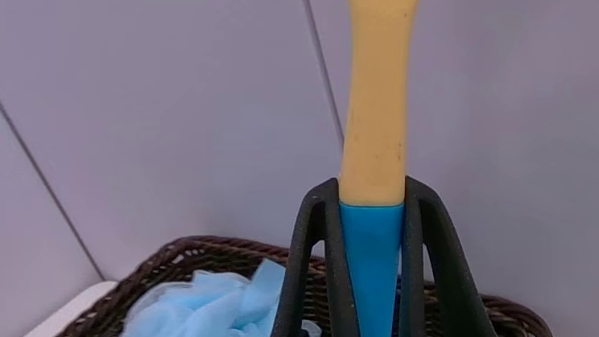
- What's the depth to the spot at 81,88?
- 44.4 centimetres
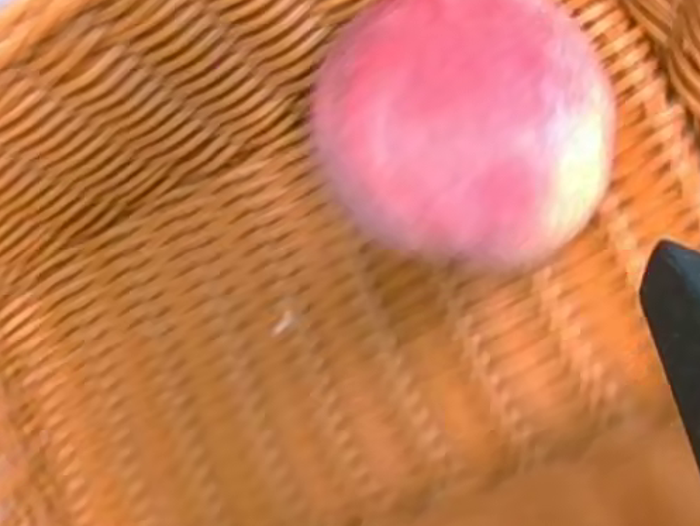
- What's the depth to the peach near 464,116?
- 21.7 centimetres
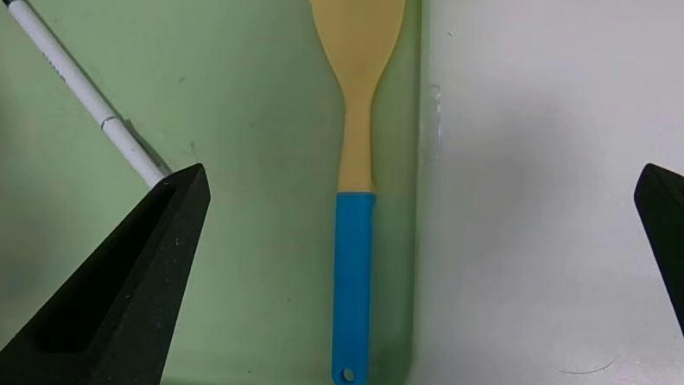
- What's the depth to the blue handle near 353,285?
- 21.9 centimetres
